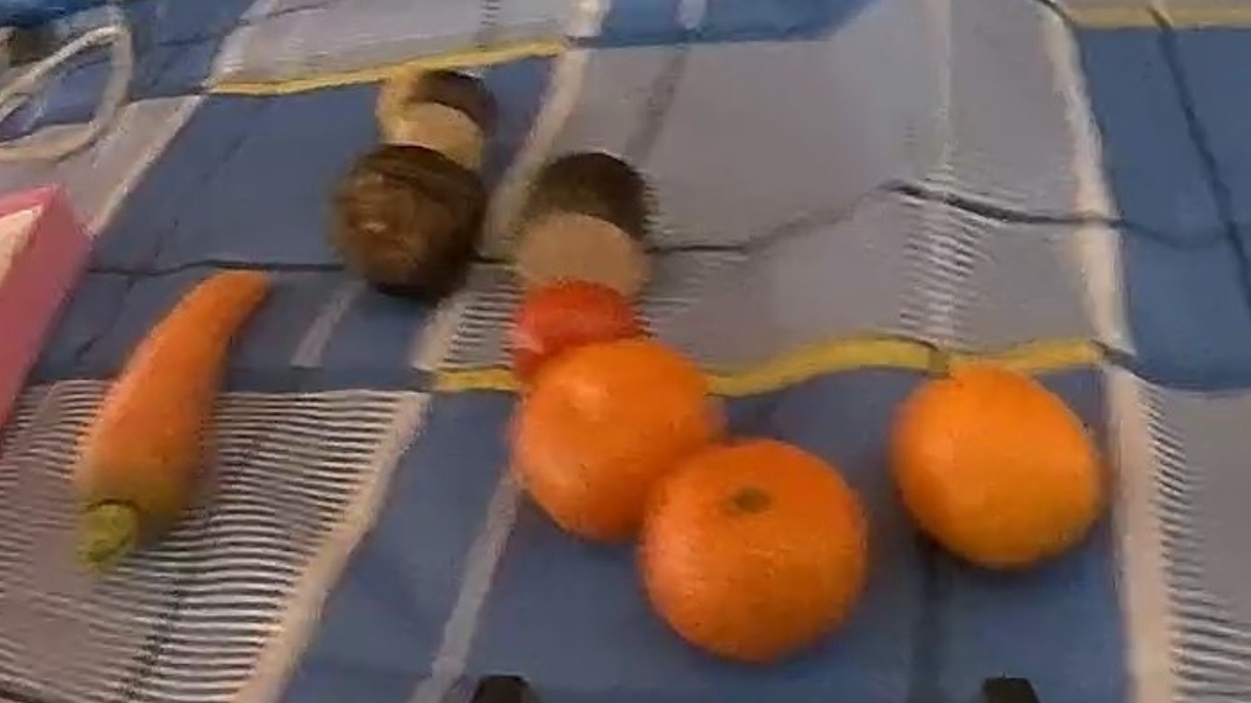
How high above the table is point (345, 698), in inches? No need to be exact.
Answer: 0
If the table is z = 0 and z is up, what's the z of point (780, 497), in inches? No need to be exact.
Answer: 1
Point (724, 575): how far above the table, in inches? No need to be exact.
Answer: 1
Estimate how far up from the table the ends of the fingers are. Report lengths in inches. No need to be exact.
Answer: 2
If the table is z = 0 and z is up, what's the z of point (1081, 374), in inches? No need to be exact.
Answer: 0
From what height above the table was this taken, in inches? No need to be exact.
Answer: 7
